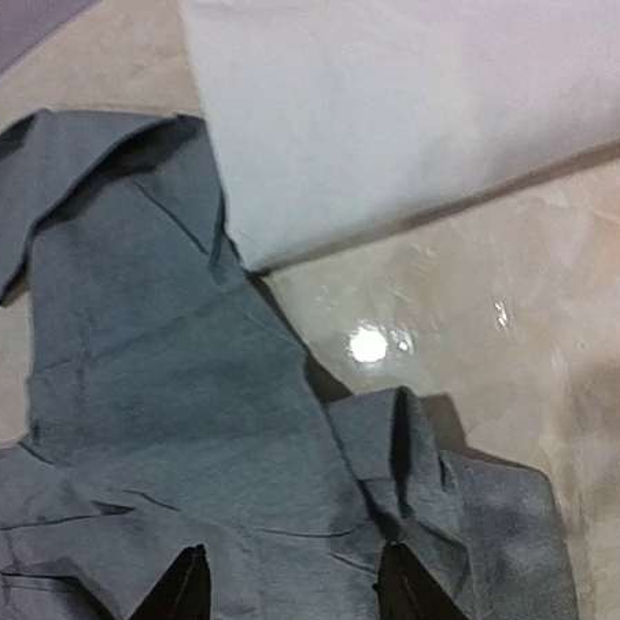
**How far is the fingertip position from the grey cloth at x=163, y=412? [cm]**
13.1

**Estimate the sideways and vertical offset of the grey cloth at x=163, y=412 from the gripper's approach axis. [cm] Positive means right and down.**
[-5.8, 3.6]

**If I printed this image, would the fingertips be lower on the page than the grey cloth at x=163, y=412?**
yes

